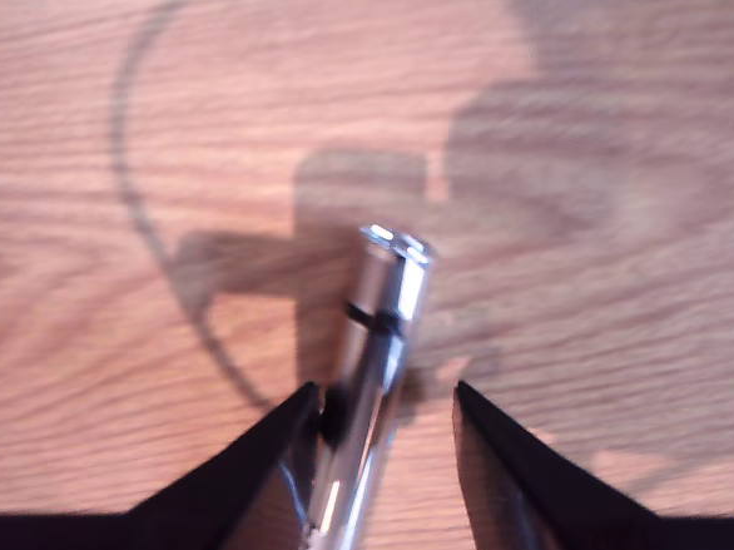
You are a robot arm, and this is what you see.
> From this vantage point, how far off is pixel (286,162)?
5.2 inches
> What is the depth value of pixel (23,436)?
6.4 inches
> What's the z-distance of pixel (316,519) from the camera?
5.2 inches
